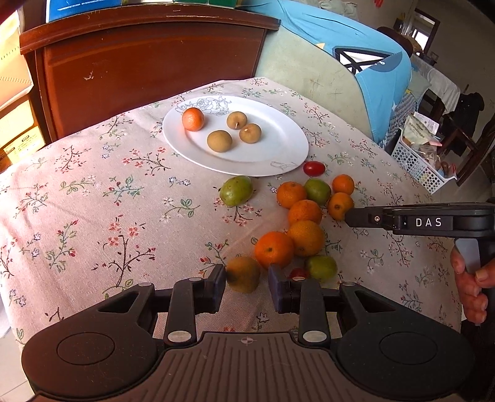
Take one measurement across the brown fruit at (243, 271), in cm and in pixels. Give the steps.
True size ≈ 2.8 cm
Edges: (243, 256), (243, 293)
Size in pixels = 293 - 256 = 37 px
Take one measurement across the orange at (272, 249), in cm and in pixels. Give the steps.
True size ≈ 3.4 cm
Edges: (254, 250), (294, 248)
Size in pixels = √((294 - 254)² + (250 - 248)²) = 40 px
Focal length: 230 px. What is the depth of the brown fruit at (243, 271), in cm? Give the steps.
Depth = focal length × true size / size in pixels = 230 × 2.8 / 37 = 17.4 cm
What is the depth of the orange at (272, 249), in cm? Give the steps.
Depth = focal length × true size / size in pixels = 230 × 3.4 / 40 = 19.6 cm
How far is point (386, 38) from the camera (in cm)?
27.9
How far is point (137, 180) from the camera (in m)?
0.224
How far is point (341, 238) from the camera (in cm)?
24.0
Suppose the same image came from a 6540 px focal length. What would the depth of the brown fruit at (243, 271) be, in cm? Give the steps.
Depth = focal length × true size / size in pixels = 6540 × 2.8 / 37 = 494.9 cm
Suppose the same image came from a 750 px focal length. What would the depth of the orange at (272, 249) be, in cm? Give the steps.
Depth = focal length × true size / size in pixels = 750 × 3.4 / 40 = 63.8 cm
